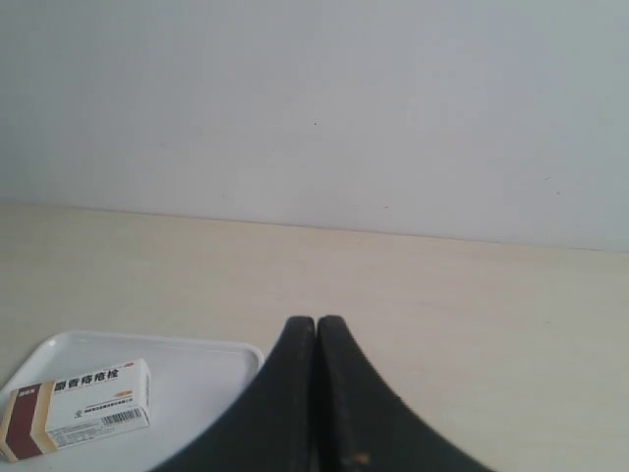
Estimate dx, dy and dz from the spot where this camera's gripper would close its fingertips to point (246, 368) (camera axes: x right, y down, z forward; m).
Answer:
(-0.070, 0.128, 0.392)

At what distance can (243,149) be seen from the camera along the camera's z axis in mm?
681

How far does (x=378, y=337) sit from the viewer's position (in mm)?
529

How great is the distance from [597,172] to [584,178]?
0.01 m

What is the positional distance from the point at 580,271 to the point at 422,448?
0.61 metres

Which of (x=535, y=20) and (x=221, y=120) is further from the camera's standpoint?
(x=221, y=120)

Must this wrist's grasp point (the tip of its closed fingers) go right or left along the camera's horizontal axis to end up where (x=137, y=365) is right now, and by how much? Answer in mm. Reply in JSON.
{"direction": "left", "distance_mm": 177}

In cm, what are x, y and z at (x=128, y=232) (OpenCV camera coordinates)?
(-29.0, 2.5, 76.4)

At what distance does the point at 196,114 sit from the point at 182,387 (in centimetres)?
35.9

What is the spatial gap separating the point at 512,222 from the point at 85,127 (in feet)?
2.06

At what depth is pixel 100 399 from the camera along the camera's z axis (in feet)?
1.51

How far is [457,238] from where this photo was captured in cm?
66.6

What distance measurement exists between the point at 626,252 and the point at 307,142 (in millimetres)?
425

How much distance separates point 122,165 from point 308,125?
324 mm

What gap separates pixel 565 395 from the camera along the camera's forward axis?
45.0cm

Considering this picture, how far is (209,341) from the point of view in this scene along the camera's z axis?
1.787ft

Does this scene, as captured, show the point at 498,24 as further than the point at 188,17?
No

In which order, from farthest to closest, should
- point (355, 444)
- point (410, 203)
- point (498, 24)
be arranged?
1. point (410, 203)
2. point (498, 24)
3. point (355, 444)

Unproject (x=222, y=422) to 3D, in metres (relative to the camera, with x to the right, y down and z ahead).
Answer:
(-0.013, 0.031, 0.073)

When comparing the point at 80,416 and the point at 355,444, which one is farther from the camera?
the point at 80,416

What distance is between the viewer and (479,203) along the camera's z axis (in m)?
0.63

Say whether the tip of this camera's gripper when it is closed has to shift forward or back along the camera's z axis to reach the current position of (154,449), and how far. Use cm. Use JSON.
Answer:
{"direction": "forward", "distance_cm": 32.5}

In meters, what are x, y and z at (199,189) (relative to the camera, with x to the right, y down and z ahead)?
(-0.176, -0.042, 0.747)

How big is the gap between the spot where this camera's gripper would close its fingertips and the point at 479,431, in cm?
37.5

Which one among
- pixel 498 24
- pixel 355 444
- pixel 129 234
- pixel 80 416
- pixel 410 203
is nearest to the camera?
pixel 355 444

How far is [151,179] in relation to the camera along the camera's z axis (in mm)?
762

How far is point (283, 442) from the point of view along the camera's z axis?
67 mm
